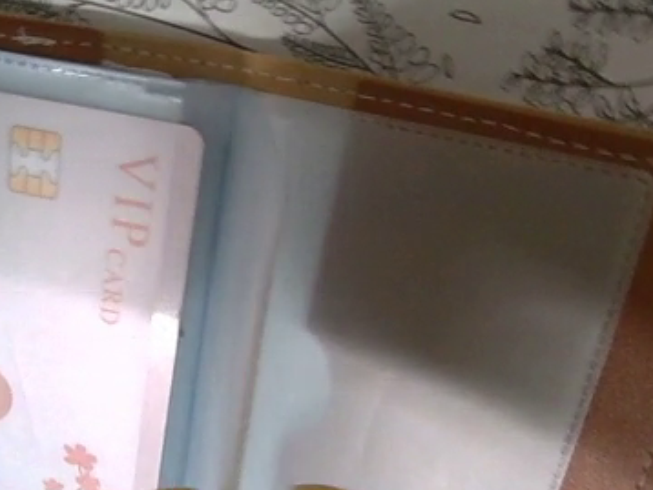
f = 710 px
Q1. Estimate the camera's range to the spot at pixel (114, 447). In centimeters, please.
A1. approximately 13.0 cm

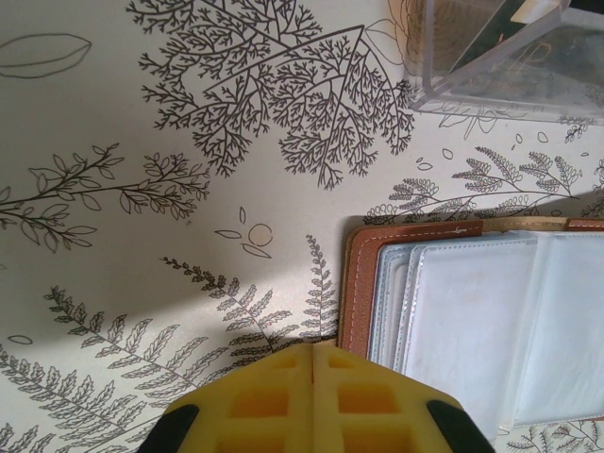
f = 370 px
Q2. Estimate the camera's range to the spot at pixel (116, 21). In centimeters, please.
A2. approximately 8.4 cm

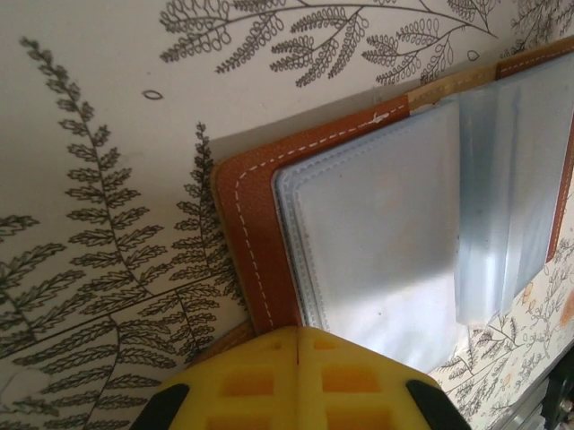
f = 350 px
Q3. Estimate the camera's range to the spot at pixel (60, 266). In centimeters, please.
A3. approximately 6.1 cm

